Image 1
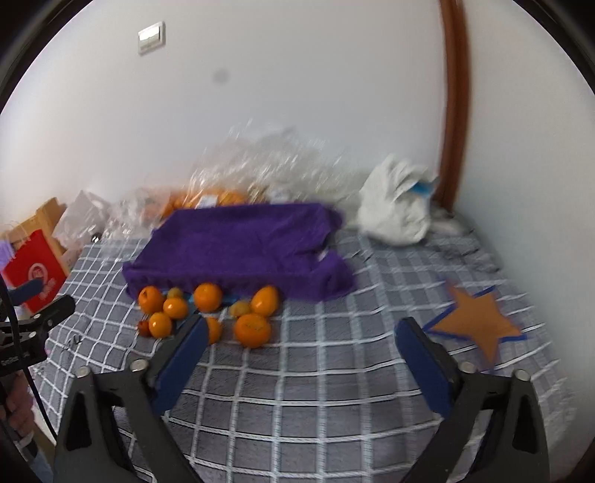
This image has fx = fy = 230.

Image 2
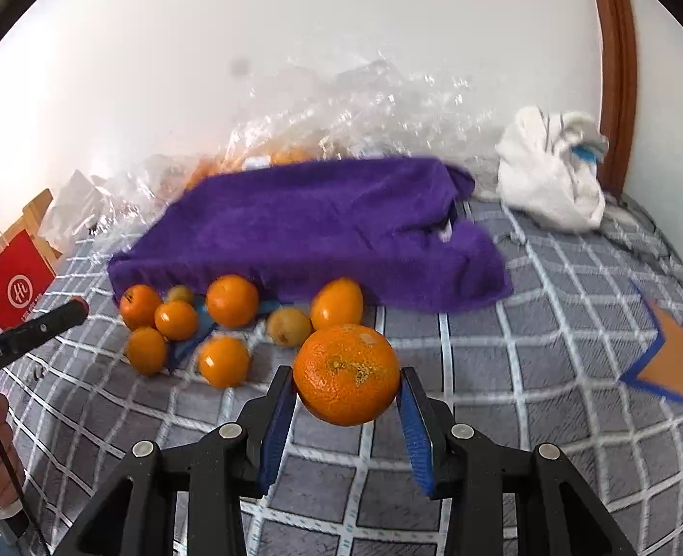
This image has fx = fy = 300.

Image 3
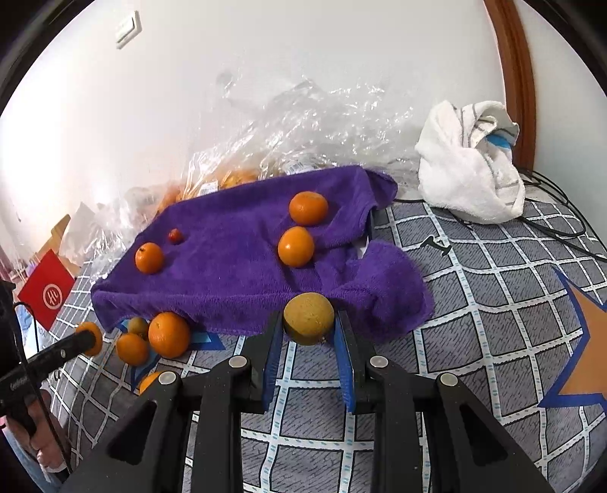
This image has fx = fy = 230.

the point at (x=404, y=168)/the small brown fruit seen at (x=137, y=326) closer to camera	the small brown fruit seen at (x=137, y=326)
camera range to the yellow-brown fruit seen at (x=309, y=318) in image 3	11.1 centimeters
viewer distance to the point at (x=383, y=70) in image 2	39.5 centimeters
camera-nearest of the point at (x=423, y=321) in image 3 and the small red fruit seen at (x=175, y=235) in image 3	the point at (x=423, y=321) in image 3
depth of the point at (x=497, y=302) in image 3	12.7 centimeters
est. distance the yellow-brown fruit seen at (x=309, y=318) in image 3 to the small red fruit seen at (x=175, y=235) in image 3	27.5 centimeters
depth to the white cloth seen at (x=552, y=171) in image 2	22.5 centimeters
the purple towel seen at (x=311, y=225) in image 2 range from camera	29.9 centimeters
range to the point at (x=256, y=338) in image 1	24.0 centimeters
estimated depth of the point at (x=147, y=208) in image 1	46.2 centimeters
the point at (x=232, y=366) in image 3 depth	7.5 centimeters
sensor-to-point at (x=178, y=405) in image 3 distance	5.7 centimeters
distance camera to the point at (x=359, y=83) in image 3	32.9 centimeters
